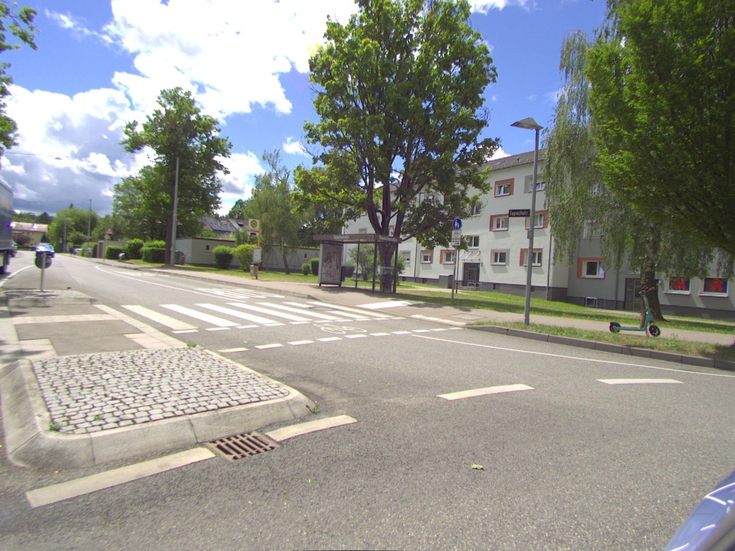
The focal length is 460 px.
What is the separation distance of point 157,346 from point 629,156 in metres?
10.0

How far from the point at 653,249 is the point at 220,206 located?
3483 centimetres

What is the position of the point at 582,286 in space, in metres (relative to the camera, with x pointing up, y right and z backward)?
(-0.77, 15.52, -33.56)

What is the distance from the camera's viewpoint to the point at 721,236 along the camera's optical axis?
9771mm

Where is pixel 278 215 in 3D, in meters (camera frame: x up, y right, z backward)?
(5.88, -9.06, -45.74)

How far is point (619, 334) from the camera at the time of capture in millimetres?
10616

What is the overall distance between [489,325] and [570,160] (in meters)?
11.3

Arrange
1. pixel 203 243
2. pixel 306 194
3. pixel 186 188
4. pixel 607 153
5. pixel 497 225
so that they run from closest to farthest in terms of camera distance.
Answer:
pixel 607 153 → pixel 306 194 → pixel 497 225 → pixel 186 188 → pixel 203 243

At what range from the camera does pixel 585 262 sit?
33.4 meters

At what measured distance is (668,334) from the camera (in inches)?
471

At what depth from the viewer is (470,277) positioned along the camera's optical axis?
134 ft

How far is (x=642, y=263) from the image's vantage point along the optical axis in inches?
771

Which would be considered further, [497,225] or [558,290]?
[497,225]

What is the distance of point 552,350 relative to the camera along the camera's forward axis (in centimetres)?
887

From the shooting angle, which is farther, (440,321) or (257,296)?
(257,296)

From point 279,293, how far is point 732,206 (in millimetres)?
14227

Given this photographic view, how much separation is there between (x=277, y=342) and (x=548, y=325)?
6.80 metres

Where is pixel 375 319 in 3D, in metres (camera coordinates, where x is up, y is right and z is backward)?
(-1.10, 0.20, -11.86)

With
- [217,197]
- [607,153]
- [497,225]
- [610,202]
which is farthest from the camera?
[217,197]

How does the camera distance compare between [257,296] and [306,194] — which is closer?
[257,296]

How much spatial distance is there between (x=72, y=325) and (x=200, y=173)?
34070mm

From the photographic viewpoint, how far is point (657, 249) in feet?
68.5

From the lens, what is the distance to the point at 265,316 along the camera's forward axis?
36.5 ft
